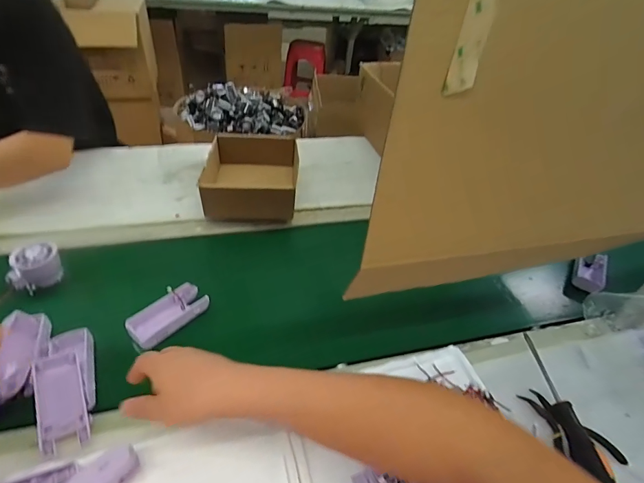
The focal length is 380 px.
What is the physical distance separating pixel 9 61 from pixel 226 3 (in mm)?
1968

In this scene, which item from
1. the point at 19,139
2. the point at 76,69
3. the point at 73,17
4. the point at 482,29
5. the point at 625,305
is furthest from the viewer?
the point at 73,17

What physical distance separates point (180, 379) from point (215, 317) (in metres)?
0.486

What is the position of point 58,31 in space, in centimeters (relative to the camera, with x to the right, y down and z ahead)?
(-47.9, -38.1, 69.7)

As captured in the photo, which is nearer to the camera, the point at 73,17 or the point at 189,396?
the point at 189,396

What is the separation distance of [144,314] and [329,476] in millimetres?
324

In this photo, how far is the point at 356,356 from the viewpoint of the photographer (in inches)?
30.95

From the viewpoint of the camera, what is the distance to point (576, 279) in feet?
2.373

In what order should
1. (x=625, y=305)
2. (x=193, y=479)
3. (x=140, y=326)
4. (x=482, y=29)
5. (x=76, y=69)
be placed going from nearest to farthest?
1. (x=482, y=29)
2. (x=193, y=479)
3. (x=140, y=326)
4. (x=625, y=305)
5. (x=76, y=69)

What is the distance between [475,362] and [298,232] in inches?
15.76

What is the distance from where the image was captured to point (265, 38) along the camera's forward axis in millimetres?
2516

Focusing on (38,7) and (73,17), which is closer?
(38,7)

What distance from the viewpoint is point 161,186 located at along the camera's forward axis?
0.773 meters

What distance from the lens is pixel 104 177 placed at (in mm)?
745

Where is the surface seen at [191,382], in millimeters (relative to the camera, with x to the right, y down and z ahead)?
(-111, 120, 327)

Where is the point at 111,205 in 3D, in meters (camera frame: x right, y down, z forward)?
(-0.393, -0.067, 0.715)

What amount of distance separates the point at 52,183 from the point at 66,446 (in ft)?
1.656

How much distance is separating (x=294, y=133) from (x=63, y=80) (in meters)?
0.940

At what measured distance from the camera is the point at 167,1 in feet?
7.476

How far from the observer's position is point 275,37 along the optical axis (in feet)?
8.386

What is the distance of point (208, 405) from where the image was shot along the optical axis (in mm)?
316

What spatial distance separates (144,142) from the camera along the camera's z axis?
2075 mm

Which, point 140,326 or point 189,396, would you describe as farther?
point 140,326
